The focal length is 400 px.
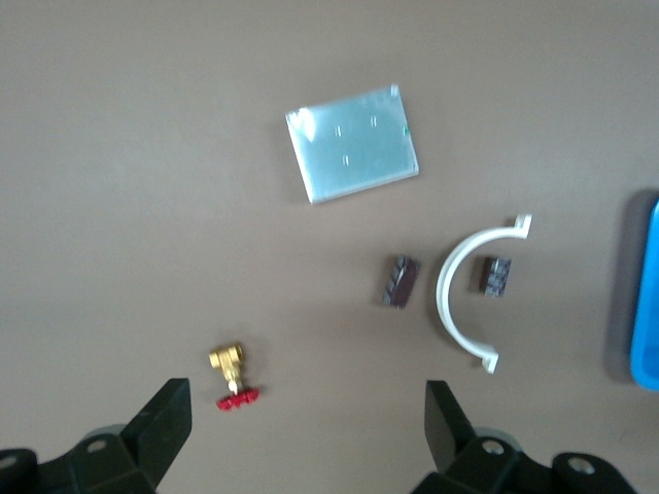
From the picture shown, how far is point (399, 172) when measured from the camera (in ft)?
1.492

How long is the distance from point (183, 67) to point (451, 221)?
373 mm

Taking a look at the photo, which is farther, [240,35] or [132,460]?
[240,35]

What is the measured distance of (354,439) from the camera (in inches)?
20.71

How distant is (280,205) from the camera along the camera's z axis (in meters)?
0.489

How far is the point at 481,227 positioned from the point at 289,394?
0.326m

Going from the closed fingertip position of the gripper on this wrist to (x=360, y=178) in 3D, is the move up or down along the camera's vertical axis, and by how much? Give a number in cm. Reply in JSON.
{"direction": "up", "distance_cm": 14.5}

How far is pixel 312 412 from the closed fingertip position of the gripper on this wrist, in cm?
38.4

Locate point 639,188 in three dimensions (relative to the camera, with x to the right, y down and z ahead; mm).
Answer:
(399, -81, 514)

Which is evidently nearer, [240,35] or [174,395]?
[174,395]

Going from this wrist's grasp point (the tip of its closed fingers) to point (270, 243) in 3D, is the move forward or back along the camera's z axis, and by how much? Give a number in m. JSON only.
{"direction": "forward", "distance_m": 0.328}

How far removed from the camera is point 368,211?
1.628 feet

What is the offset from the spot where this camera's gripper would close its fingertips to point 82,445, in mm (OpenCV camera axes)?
(-55, -12, -61)

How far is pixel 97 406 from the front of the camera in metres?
0.500

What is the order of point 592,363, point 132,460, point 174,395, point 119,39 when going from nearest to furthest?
point 132,460, point 174,395, point 119,39, point 592,363

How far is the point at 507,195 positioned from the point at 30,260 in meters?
0.592

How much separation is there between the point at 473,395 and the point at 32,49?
68.3 cm

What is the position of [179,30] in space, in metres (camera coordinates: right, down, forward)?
(-0.178, -0.258, 0.461)

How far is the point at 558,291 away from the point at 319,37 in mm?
441

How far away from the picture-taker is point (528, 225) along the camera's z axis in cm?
48.4

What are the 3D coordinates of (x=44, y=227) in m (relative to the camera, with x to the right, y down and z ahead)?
(-0.345, -0.028, 0.474)

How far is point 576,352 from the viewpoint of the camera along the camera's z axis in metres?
0.532

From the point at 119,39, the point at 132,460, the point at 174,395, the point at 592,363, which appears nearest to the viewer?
the point at 132,460

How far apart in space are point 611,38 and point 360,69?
316 mm

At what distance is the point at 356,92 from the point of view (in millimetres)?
481

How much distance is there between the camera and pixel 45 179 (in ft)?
1.537

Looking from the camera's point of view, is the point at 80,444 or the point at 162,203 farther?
the point at 162,203
